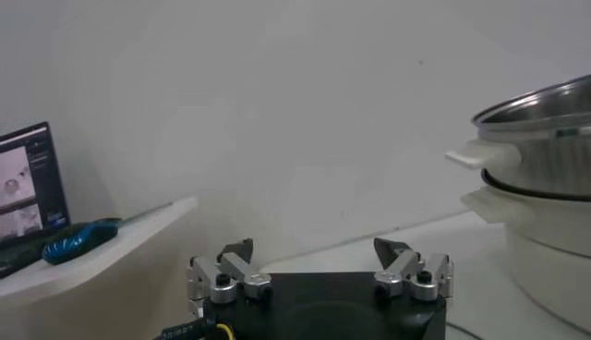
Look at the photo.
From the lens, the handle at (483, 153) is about 30.4 centimetres away.
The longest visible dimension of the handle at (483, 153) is 7.5 centimetres.
